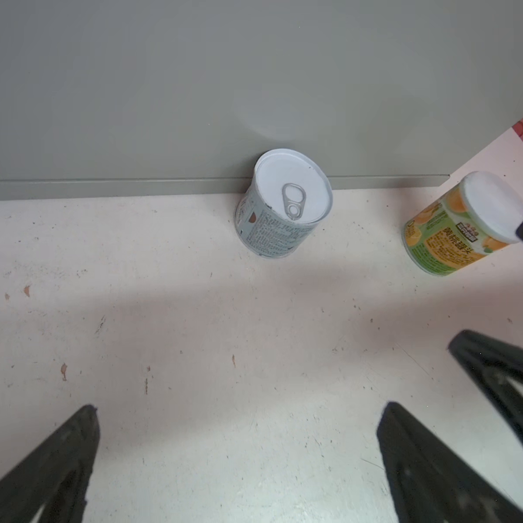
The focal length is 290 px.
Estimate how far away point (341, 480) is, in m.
0.223
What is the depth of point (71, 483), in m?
0.081
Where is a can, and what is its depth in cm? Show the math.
Pixel: (287, 200)
Edge pixels: (242, 241), (315, 163)
Apparent size = √((315 − 242)² + (241 − 163)²) = 107 px
True size ≈ 9.4 cm
Distance = focal length × true size / apparent size = 290 × 9.4 / 107 = 25.5 cm
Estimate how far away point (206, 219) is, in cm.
28.7
